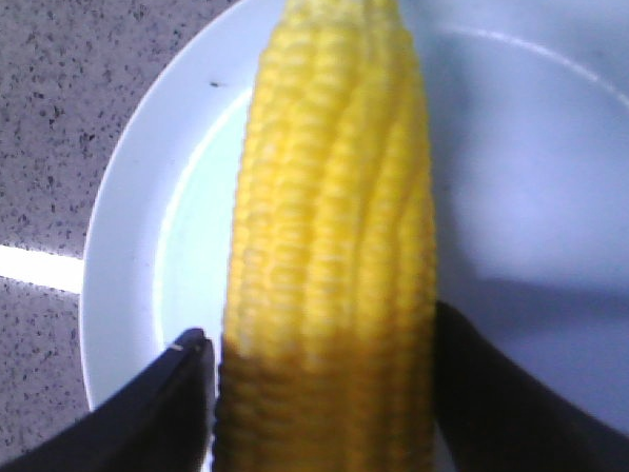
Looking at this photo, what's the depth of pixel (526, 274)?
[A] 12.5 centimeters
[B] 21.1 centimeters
A
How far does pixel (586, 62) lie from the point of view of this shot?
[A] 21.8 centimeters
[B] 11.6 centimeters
B
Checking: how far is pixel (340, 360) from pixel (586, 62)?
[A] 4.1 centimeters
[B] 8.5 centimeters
B
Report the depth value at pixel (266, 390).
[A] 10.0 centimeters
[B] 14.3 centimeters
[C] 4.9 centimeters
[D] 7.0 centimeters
A
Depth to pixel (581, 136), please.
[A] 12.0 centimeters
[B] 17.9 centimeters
A
